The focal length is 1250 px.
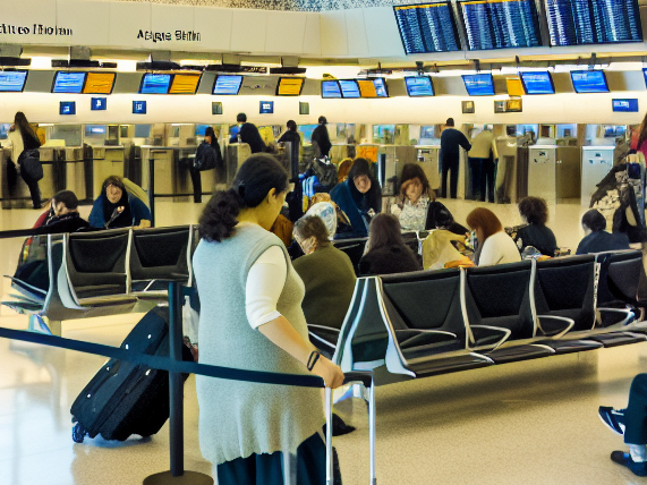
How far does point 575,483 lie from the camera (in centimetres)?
536

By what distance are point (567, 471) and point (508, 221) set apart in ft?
37.5

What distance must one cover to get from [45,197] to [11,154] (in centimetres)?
131

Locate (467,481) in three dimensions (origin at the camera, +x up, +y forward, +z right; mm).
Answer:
(-1007, 5335, 609)

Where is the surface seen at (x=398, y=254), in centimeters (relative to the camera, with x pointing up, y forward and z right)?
(-6, 715, 43)

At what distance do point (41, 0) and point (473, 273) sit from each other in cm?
1484

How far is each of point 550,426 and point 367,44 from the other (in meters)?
16.8

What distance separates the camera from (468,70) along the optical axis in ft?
71.7

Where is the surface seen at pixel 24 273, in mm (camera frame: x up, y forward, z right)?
(-209, 8540, -2051)

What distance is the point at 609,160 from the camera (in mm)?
20217

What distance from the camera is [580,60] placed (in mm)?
20112

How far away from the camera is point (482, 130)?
873 inches

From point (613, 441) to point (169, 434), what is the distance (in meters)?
2.14

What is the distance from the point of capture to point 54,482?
17.5ft

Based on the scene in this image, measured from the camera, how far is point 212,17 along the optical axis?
22.0m

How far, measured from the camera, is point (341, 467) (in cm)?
545

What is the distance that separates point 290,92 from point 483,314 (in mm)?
17745

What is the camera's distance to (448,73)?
22.4 m
